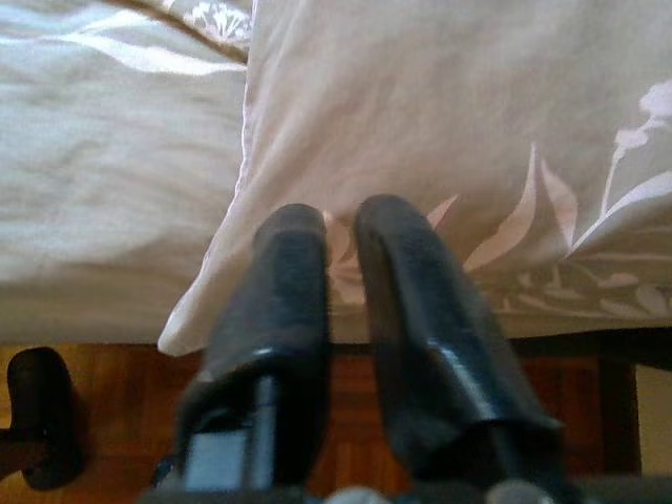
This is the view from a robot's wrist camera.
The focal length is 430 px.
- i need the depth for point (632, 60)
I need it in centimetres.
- Point (632, 60) sits about 15.3 centimetres away.
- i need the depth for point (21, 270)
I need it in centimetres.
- Point (21, 270) sits about 24.5 centimetres away.
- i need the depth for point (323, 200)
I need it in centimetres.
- Point (323, 200) sits about 16.7 centimetres away.
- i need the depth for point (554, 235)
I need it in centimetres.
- Point (554, 235) sits about 17.3 centimetres away.
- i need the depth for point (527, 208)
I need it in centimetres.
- Point (527, 208) sits about 16.9 centimetres away.
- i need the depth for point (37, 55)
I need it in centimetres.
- Point (37, 55) sits about 24.5 centimetres away.
